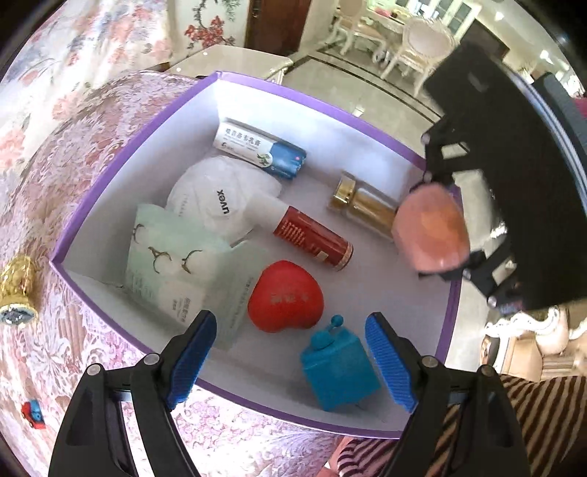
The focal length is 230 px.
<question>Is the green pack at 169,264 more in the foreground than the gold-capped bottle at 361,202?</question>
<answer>yes</answer>
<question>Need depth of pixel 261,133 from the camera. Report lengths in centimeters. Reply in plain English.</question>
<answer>Roughly 26.3 centimeters from the viewpoint.</answer>
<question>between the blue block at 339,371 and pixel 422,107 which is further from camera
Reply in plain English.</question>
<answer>My answer is pixel 422,107.</answer>
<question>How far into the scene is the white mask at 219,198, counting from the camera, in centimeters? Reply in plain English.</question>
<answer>It's about 22.7 centimeters away.</answer>
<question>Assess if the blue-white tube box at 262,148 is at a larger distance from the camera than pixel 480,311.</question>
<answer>no</answer>
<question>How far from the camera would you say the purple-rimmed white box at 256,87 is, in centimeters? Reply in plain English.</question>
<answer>Approximately 21.3 centimeters.</answer>
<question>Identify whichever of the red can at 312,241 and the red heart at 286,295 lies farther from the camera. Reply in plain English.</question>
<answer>It would be the red can.</answer>
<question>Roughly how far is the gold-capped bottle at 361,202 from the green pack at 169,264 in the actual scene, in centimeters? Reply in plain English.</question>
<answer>It's about 22.0 centimeters.</answer>
